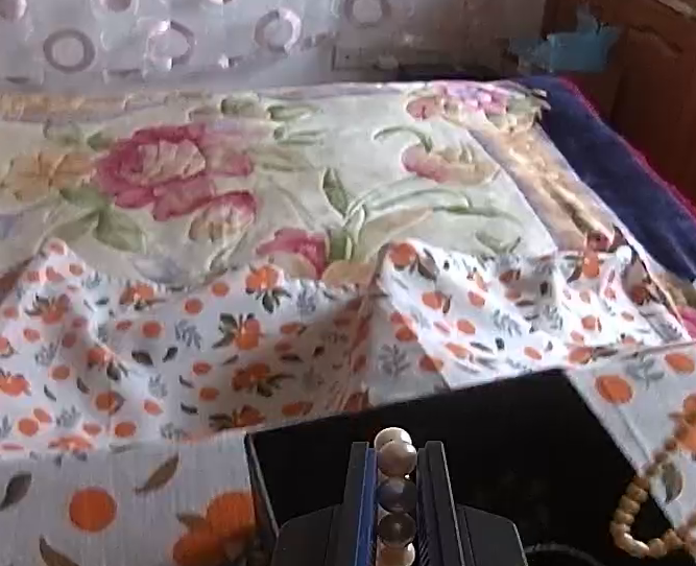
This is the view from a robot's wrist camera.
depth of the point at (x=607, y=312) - 775 mm
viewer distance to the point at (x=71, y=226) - 871 mm
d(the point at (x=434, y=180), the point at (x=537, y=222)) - 185 mm
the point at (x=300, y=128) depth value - 1137 mm
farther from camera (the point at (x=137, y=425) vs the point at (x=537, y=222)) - The point at (x=537, y=222)
